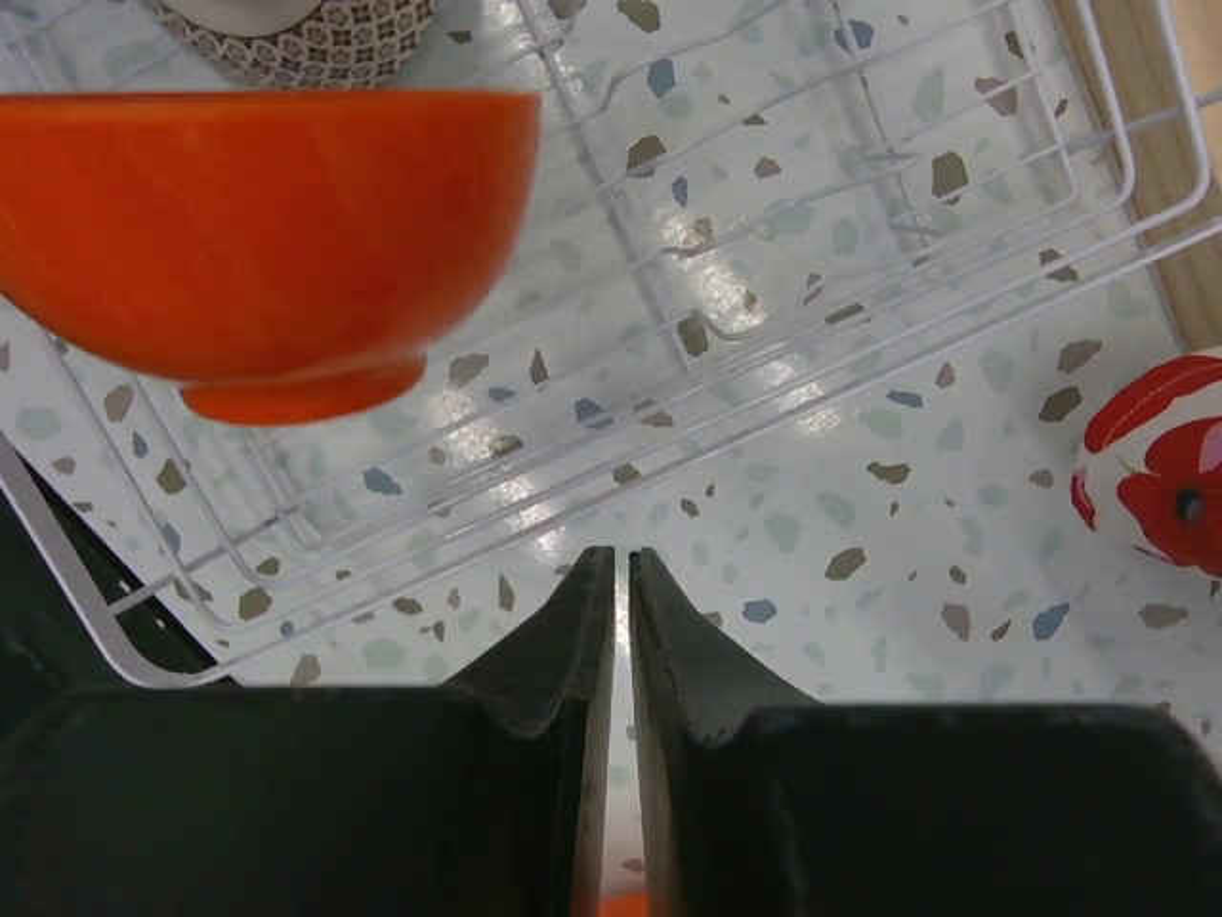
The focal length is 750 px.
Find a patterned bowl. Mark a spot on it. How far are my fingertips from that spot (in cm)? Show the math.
Where the fingertips would meet: at (619, 560), depth ≈ 14.9 cm
Patterned bowl: at (264, 42), depth ≈ 24.8 cm
Ahead = object depth - fingertip depth = 24.8 - 14.9 = 9.9 cm
Right of the fingertips ≈ -12.0 cm
Down from the fingertips ≈ -16.1 cm
Distance = √(ahead² + right² + down²) = √(9.9² + (-12.0)² + (-16.1)²) = 22.4 cm
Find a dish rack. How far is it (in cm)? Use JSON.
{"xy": [697, 295], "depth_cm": 33.0}
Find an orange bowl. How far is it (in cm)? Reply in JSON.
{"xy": [260, 249], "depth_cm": 11.1}
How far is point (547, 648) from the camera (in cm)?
9.2
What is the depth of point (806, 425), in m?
0.34
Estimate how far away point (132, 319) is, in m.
0.12
